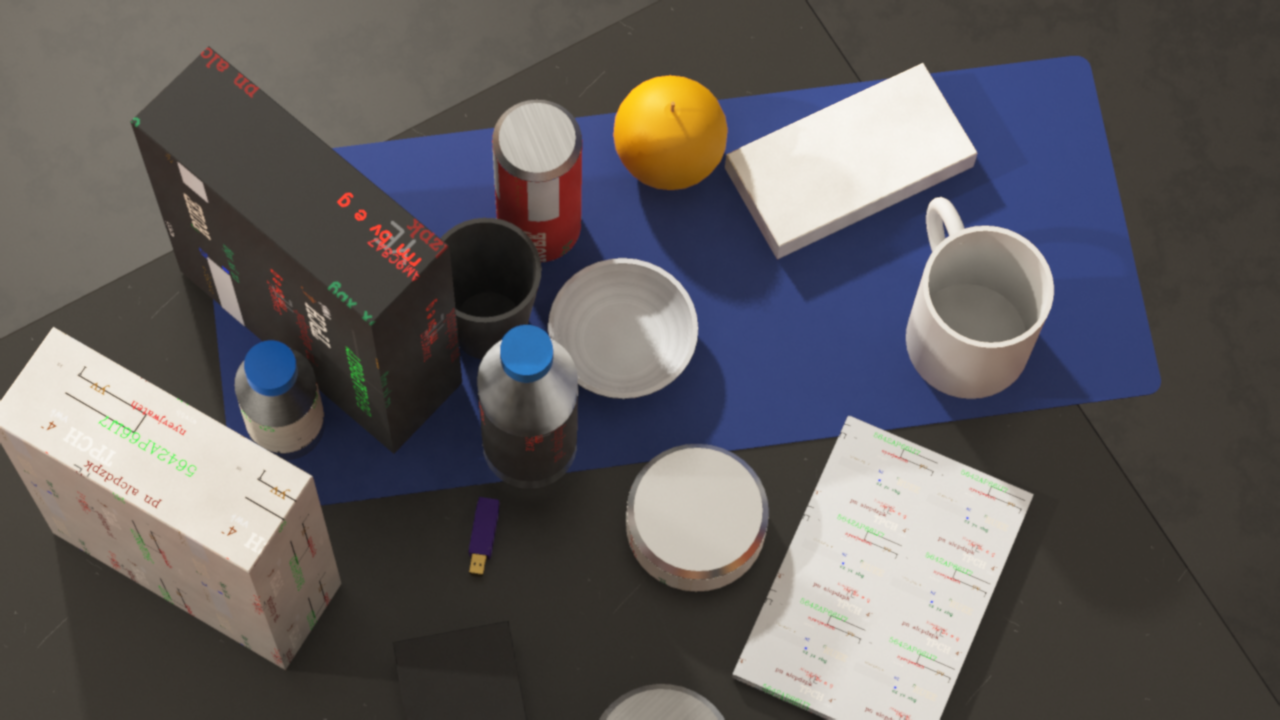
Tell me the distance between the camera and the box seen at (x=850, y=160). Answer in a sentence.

It's roughly 1.8 meters from the lens.

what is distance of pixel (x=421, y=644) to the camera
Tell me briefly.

Estimated at 1.7 meters.

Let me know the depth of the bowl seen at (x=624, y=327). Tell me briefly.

Looks like 1.8 meters.

